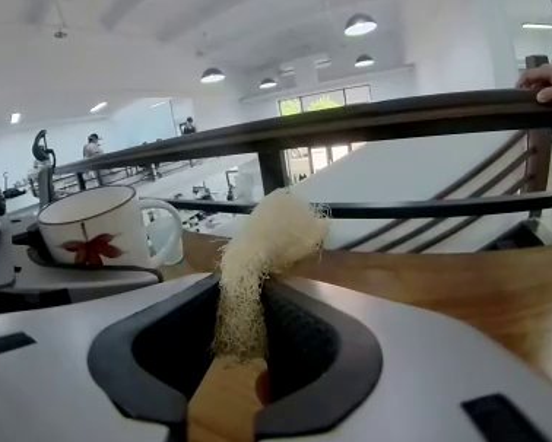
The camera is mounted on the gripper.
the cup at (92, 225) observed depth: 10.6 cm
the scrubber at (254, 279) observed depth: 10.4 cm
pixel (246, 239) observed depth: 10.9 cm
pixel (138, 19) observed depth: 230.3 cm
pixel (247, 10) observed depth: 283.8 cm
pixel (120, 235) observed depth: 12.3 cm
